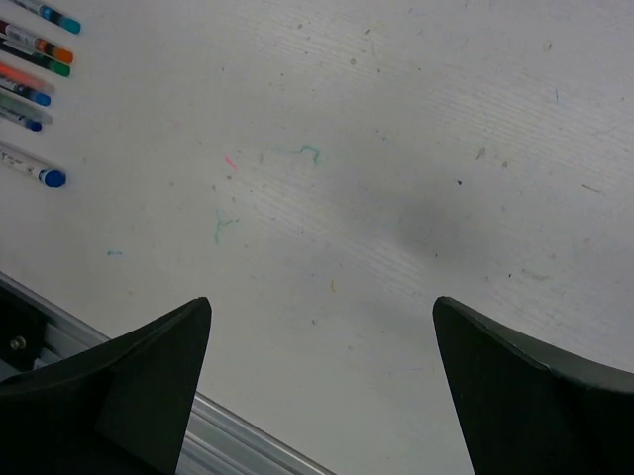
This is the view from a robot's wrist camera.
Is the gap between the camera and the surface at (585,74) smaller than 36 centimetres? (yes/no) yes
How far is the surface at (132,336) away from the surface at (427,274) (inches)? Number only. 7.6
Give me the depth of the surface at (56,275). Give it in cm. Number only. 35.7
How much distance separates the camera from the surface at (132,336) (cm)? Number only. 10.3
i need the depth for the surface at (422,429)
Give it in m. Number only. 0.281
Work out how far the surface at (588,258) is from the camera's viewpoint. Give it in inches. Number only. 8.9
